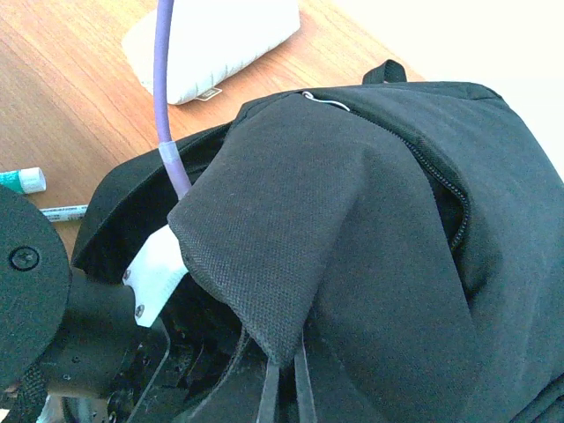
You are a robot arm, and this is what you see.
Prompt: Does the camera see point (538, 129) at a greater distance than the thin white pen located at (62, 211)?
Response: yes

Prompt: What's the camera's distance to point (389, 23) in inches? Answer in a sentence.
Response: I'd say 19.7 inches.

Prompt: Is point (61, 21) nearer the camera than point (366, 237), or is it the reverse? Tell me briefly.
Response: Going with point (366, 237).

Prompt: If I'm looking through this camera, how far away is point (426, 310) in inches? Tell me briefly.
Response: Depth: 5.6 inches.

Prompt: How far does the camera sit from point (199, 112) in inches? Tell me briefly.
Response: Maybe 14.1 inches.

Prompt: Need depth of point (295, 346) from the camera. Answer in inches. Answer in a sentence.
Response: It's roughly 2.9 inches from the lens.

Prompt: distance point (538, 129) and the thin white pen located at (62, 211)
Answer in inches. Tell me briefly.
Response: Estimated: 22.0 inches.

